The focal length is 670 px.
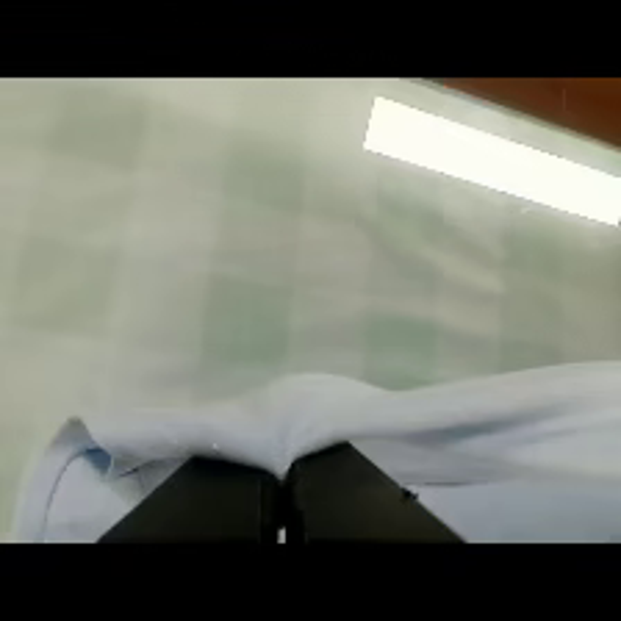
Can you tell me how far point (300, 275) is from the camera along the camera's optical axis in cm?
31.1

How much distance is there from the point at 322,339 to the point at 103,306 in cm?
9.9

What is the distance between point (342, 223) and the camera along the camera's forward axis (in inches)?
12.84

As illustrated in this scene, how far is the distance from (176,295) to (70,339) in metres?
0.048

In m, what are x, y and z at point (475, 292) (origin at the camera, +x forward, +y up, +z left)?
(0.345, 0.015, -0.096)

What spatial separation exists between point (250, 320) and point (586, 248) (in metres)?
0.207

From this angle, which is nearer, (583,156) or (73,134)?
(73,134)

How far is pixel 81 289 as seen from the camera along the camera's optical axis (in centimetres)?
27.5

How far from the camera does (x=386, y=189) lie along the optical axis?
0.339 metres

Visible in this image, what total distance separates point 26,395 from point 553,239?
11.14 inches

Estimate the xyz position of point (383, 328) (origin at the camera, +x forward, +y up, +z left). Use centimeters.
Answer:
(32.1, -0.4, -4.6)

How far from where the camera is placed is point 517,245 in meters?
0.361

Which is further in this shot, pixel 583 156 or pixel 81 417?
pixel 583 156

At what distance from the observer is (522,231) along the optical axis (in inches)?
14.35

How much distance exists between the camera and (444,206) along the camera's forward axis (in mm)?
349

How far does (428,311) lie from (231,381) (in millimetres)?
108

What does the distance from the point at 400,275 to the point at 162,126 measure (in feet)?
0.440

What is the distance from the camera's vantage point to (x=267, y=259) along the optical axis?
307 mm

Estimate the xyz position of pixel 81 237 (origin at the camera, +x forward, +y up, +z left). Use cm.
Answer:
(28.0, 3.5, 8.7)

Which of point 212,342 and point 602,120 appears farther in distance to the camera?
point 602,120

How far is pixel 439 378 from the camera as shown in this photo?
1.069 ft
